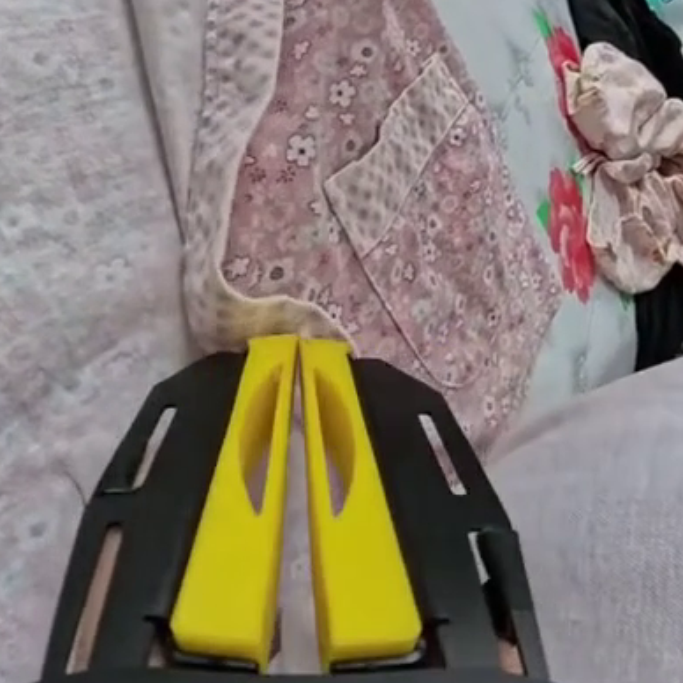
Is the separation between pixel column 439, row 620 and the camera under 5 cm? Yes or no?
No.
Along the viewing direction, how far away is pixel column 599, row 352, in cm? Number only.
49
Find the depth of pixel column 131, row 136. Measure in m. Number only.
0.15
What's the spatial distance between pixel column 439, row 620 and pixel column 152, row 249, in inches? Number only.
5
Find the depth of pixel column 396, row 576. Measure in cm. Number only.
7
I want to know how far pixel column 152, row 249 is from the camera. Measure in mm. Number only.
156
